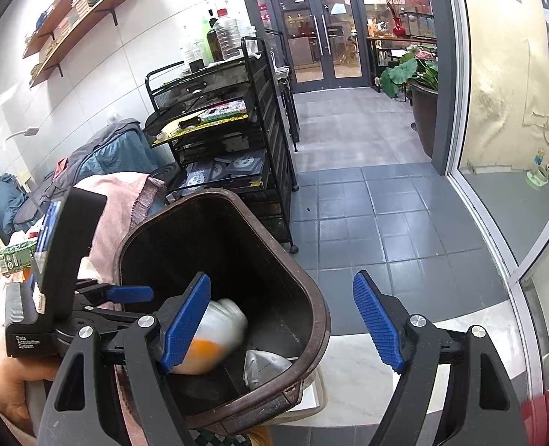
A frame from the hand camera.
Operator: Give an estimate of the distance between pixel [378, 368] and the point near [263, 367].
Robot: That's roughly 35.4 centimetres.
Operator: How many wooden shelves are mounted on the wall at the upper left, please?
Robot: Two shelves
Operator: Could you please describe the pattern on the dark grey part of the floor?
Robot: It has a grid of rectangular tiles separated by thin lines.
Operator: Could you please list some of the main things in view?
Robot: Black bin, rolling rack, potted plant, glass doors, jackets
